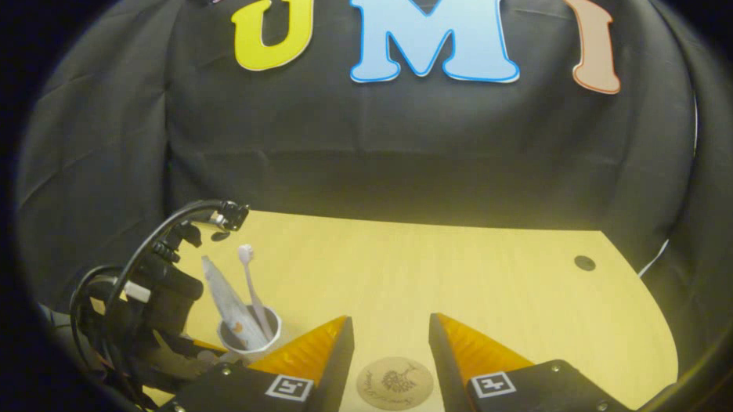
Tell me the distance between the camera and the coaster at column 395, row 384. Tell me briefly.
Roughly 9.0in from the viewpoint.

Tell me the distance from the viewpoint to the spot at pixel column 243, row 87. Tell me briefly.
I'd say 24.0in.

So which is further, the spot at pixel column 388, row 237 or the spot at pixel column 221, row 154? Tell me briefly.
The spot at pixel column 221, row 154, it's more distant.

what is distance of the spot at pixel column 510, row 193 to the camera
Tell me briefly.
Estimated at 20.2in.

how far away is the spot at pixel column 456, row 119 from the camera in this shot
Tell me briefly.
About 19.1in.

